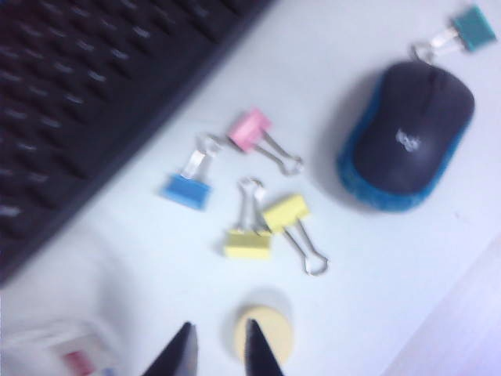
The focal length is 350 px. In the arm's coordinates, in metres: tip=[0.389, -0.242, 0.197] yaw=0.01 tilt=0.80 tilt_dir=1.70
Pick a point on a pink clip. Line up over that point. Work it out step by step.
Pink clip: pixel (249, 129)
Where the gripper would land: (261, 311)
Error right in the picture ≈ -0.010 m
Error up in the picture ≈ 0.108 m
Picture right, in the arm's axes = (cos(yaw), sin(yaw)) = (cos(0.01), sin(0.01)) = (1.000, 0.010)
Picture up, in the arm's axes = (-sin(yaw), cos(yaw)) = (-0.010, 1.000)
Move = error right · picture right + error up · picture up = -0.010 · (1.000, 0.010) + 0.108 · (-0.010, 1.000) = (-0.011, 0.108) m
New position = tip + move = (0.389, -0.242) + (-0.011, 0.108) = (0.378, -0.134) m
Length of the move = √((-0.011)² + 0.108²) = 0.109 m
Lined up to begin with (within 0.02 m)? 0.109 ≥ 0.02, so no
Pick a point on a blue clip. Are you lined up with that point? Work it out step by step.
Blue clip: pixel (185, 188)
Where the gripper would land: (261, 311)
Error right in the picture ≈ -0.048 m
Error up in the picture ≈ 0.070 m
Picture right, in the arm's axes = (cos(yaw), sin(yaw)) = (cos(0.01), sin(0.01)) = (1.000, 0.010)
Picture up, in the arm's axes = (-sin(yaw), cos(yaw)) = (-0.010, 1.000)
Move = error right · picture right + error up · picture up = -0.048 · (1.000, 0.010) + 0.070 · (-0.010, 1.000) = (-0.049, 0.070) m
New position = tip + move = (0.389, -0.242) + (-0.049, 0.070) = (0.340, -0.172) m
Length of the move = √((-0.049)² + 0.070²) = 0.085 m
Lined up (within 0.02 m)? 0.085 ≥ 0.02, so no
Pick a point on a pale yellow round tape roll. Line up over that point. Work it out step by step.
Pale yellow round tape roll: pixel (275, 327)
Where the gripper would land: (261, 311)
Error right in the picture ≈ 0.008 m
Error up in the picture ≈ -0.007 m
Picture right, in the arm's axes = (cos(yaw), sin(yaw)) = (cos(0.01), sin(0.01)) = (1.000, 0.010)
Picture up, in the arm's axes = (-sin(yaw), cos(yaw)) = (-0.010, 1.000)
Move = error right · picture right + error up · picture up = 0.008 · (1.000, 0.010) + (-0.007) · (-0.010, 1.000) = (0.008, -0.007) m
New position = tip + move = (0.389, -0.242) + (0.008, -0.007) = (0.397, -0.249) m
Length of the move = √(0.008² + (-0.007)²) = 0.011 m
Lined up to begin with (within 0.02 m)? 0.011 < 0.02, so yes
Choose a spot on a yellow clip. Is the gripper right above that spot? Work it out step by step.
Yellow clip: pixel (284, 215)
Where the gripper would land: (261, 311)
Error right in the picture ≈ 0.013 m
Error up in the picture ≈ 0.055 m
Picture right, in the arm's axes = (cos(yaw), sin(yaw)) = (cos(0.01), sin(0.01)) = (1.000, 0.010)
Picture up, in the arm's axes = (-sin(yaw), cos(yaw)) = (-0.010, 1.000)
Move = error right · picture right + error up · picture up = 0.013 · (1.000, 0.010) + 0.055 · (-0.010, 1.000) = (0.012, 0.055) m
New position = tip + move = (0.389, -0.242) + (0.012, 0.055) = (0.401, -0.187) m
Length of the move = √(0.012² + 0.055²) = 0.056 m
Lined up (within 0.02 m)? 0.056 ≥ 0.02, so no
